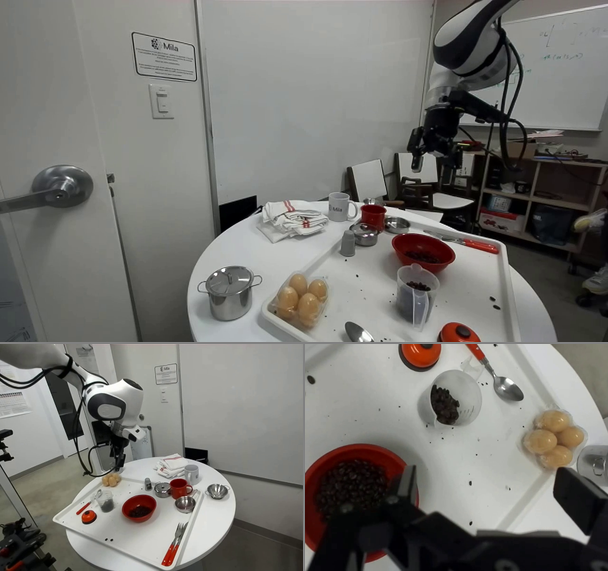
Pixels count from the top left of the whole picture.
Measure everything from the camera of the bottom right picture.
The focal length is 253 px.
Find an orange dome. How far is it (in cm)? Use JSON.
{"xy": [417, 354], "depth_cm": 39.4}
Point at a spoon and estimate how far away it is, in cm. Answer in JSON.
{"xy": [477, 352], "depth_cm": 46.2}
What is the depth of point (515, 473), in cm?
49.0
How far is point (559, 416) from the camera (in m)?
0.47
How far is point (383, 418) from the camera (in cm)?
40.5
